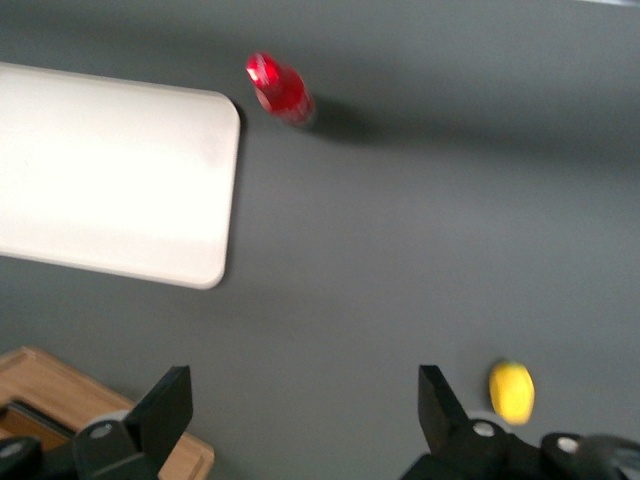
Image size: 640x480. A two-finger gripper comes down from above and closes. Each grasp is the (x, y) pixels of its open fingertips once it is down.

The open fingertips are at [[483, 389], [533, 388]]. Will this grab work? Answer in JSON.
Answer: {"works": true}

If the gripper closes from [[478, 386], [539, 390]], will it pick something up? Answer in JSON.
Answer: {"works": true}

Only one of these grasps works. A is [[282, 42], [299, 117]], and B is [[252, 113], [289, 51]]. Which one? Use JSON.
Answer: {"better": "B", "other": "slips"}

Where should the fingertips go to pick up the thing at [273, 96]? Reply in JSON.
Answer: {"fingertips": [[242, 100], [303, 70]]}

